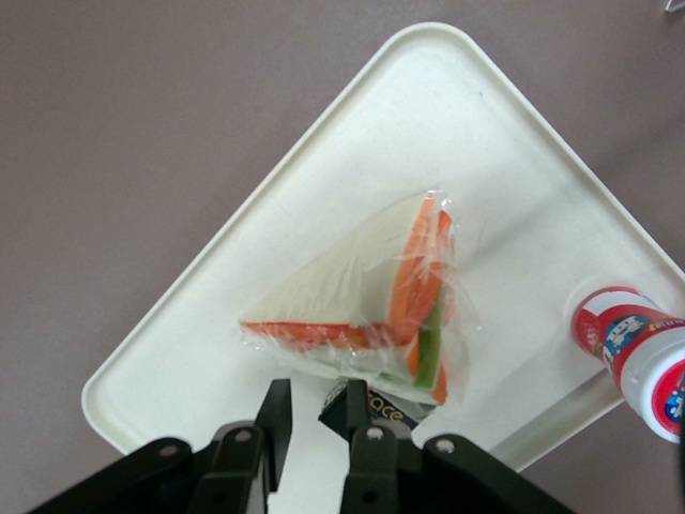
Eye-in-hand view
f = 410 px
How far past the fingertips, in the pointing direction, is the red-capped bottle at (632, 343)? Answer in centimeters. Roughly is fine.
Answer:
6 cm more.
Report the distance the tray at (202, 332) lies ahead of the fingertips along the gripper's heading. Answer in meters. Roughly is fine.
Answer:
0.15 m in the pointing direction.
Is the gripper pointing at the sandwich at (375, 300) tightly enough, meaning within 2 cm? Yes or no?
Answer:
No
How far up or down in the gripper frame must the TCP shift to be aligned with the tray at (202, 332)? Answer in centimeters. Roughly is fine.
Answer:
In the gripper's own frame, the vertical correction needed to align with the tray at (202, 332) is 2 cm down.
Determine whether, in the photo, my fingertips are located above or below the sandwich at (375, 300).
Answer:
The fingertips appear below the sandwich at (375, 300) in the photo.
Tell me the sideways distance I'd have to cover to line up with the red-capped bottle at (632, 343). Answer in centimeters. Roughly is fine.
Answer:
Roughly 16 cm right for the red-capped bottle at (632, 343).
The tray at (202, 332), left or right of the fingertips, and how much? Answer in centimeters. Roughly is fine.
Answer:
10 cm left, more or less.
